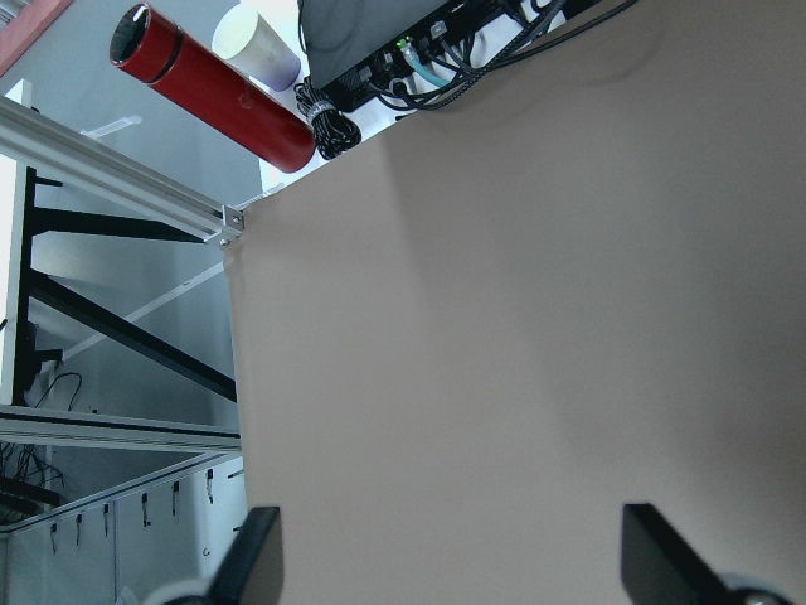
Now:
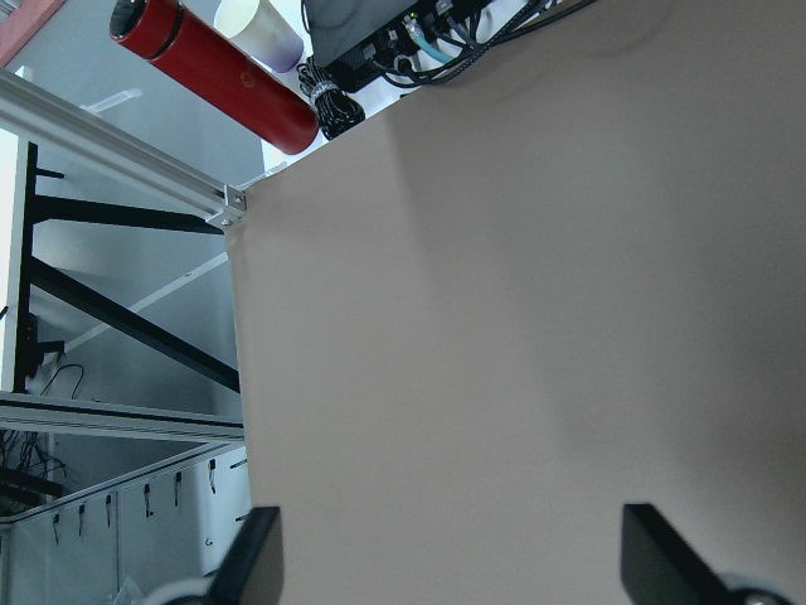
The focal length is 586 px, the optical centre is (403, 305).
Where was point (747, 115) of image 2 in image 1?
[733, 144]
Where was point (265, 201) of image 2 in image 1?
[262, 220]
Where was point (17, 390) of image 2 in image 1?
[15, 402]
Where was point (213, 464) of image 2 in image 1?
[211, 474]
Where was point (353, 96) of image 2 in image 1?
[349, 116]
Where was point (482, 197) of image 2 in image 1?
[476, 220]
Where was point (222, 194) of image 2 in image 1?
[220, 214]
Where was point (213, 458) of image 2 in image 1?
[210, 468]
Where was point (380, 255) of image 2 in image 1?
[376, 276]
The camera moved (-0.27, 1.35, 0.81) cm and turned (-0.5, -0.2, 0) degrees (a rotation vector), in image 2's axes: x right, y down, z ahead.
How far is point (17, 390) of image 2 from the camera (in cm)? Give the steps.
Same point in image 1: (15, 402)
Lens distortion: small
With the camera's turn undone = (15, 402) rotated by (0.5, 0.2, 0) degrees = (18, 397)
Shift in y = 397 − 390 = 7 px, too small to triangulate
Estimated depth ≈ 94.8 cm
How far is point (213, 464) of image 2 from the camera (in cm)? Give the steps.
Same point in image 1: (211, 474)
Lens distortion: small
With the camera's turn undone = (211, 474) rotated by (0.5, 0.2, 0) degrees = (214, 468)
Shift in y = 468 − 464 = 4 px, too small to triangulate
Estimated depth ≈ 147.8 cm
